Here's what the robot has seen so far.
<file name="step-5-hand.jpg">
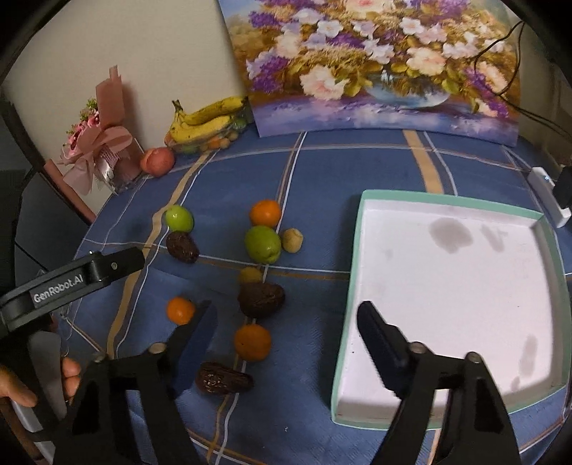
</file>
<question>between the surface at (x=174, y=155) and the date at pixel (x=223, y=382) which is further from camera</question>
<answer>The surface at (x=174, y=155)</answer>
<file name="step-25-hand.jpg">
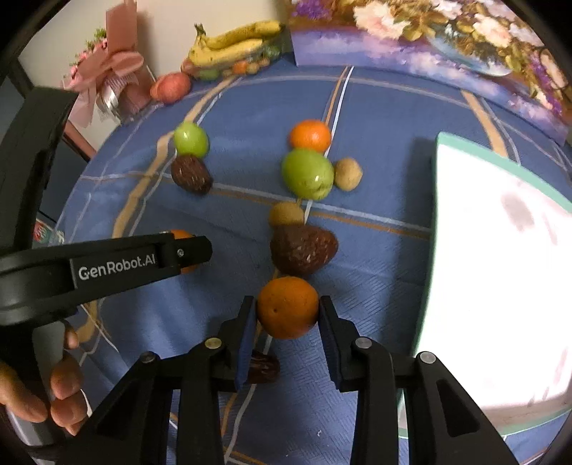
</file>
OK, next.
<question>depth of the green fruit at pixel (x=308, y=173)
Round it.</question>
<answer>15 cm</answer>
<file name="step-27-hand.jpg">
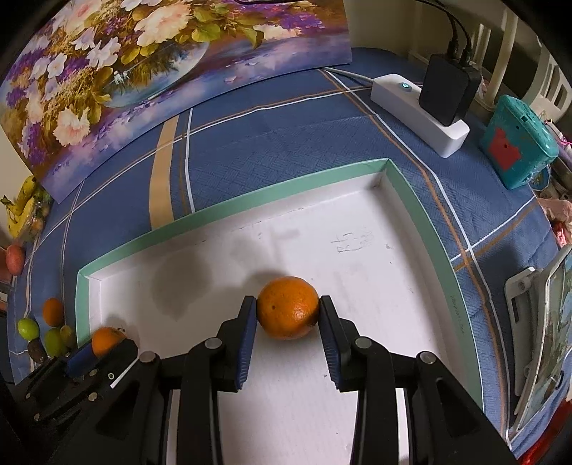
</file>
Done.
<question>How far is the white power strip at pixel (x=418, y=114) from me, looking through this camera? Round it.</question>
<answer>16 cm</answer>
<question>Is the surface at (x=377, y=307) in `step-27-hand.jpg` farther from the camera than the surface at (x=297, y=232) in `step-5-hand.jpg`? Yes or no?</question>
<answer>No</answer>
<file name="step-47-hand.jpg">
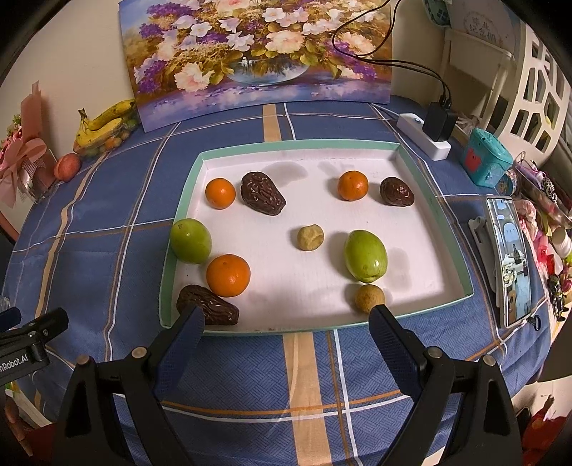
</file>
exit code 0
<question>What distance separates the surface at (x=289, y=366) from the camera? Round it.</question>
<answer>16 cm</answer>
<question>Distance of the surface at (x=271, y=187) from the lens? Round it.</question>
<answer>23 cm</answer>
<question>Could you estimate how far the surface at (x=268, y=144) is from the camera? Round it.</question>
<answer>27 cm</answer>
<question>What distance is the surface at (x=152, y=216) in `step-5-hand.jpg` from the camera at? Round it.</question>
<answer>37 cm</answer>
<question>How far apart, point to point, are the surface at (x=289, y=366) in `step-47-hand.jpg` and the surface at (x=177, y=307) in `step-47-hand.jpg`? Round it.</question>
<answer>11 cm</answer>
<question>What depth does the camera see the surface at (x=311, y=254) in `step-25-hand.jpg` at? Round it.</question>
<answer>13 cm</answer>
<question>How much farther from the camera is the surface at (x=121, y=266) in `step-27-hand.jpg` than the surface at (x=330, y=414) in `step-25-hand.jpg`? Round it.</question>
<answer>5 cm</answer>
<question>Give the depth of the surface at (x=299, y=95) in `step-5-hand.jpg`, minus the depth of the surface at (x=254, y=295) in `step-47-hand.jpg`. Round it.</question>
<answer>14 cm</answer>
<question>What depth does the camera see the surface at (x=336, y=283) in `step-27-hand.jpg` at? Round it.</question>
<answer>14 cm</answer>
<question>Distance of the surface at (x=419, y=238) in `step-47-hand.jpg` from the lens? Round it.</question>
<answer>22 cm</answer>
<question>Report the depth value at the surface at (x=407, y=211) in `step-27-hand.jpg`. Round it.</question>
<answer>13 cm</answer>
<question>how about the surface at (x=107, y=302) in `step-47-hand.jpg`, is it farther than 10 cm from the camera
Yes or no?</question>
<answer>Yes</answer>
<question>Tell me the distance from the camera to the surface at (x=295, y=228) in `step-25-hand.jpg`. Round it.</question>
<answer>14 cm</answer>
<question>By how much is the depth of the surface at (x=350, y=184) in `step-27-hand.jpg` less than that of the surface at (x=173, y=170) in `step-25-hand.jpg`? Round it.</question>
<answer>5 cm</answer>
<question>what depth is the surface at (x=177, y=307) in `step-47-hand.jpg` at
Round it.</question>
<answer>17 cm</answer>
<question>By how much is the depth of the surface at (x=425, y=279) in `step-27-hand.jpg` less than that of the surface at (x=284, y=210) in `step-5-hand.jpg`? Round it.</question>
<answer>16 cm</answer>
